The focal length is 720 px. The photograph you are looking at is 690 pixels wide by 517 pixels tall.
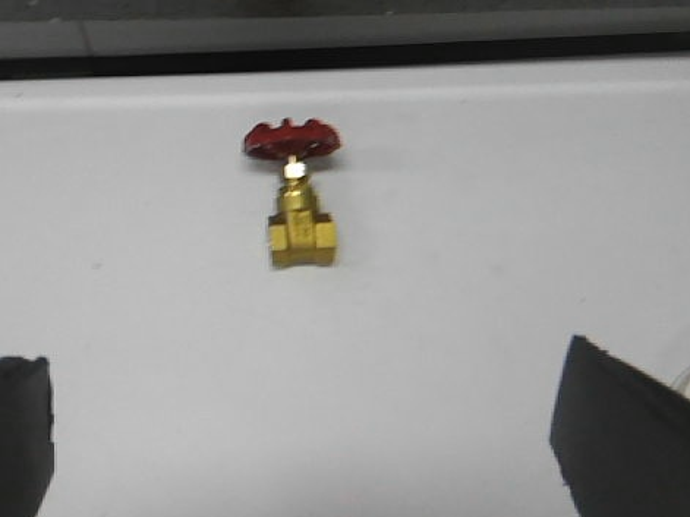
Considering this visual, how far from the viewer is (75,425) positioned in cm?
33.7

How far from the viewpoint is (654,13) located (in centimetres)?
42.6

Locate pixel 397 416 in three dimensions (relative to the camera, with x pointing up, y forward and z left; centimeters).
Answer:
(-7.8, 35.8, -2.6)

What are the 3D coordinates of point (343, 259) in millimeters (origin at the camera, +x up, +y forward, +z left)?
(-1, 385, 1)

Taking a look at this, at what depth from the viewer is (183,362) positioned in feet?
1.162

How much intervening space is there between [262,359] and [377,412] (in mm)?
62

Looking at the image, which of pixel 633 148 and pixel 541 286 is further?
pixel 633 148

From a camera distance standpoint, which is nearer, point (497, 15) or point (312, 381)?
point (312, 381)

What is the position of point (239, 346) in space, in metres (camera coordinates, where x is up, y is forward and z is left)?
(-0.044, 0.361, 0.053)

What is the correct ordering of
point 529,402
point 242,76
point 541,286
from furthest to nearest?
1. point 242,76
2. point 541,286
3. point 529,402

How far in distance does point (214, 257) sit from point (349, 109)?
12.0 cm

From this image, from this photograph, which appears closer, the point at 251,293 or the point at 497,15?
the point at 251,293

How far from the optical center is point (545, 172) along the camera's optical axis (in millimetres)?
418

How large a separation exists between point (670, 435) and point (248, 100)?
36.1 centimetres

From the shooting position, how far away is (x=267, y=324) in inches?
14.43

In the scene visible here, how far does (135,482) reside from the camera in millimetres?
331

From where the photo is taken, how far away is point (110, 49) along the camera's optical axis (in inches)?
15.62

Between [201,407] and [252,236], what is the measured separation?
0.093 metres

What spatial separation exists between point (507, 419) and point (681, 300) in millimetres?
119

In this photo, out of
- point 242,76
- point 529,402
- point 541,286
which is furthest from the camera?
point 242,76

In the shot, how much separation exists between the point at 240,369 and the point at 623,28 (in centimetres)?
30.4

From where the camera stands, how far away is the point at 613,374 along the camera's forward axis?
95 mm

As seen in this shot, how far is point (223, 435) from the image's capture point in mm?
344
